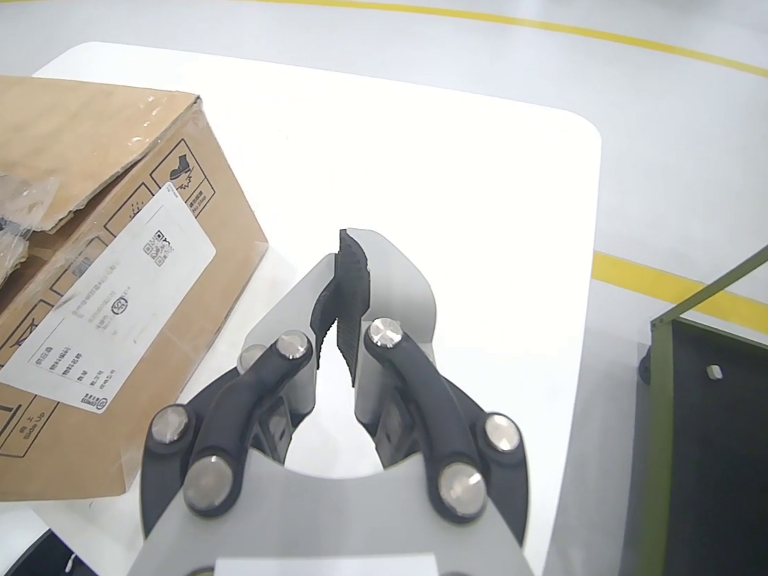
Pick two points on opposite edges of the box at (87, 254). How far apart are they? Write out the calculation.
True size ≈ 27.7 cm
Edges: (87, 83), (87, 497)
Size in the image = 497 - 83 = 414 px
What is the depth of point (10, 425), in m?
0.148
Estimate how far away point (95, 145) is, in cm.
18.9
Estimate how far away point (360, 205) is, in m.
0.362
